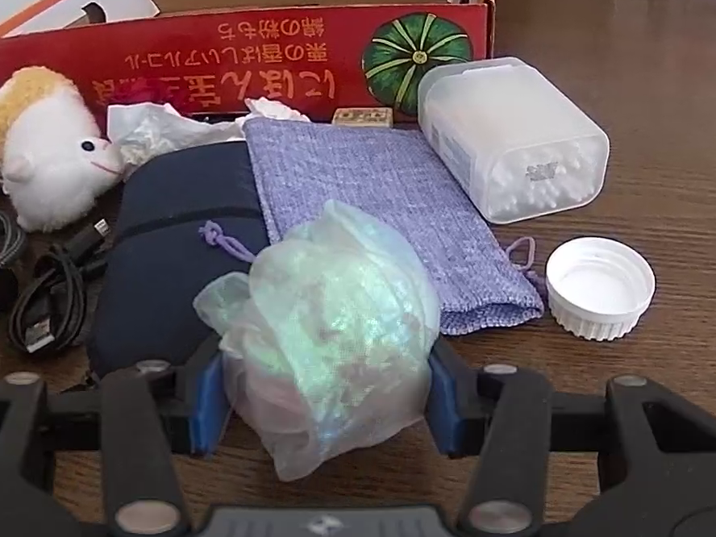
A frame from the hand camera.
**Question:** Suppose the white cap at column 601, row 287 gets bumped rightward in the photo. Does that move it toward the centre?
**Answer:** No

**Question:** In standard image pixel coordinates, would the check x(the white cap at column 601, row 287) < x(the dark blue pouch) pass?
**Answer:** No

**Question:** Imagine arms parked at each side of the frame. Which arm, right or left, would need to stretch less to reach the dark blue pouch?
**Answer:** Left

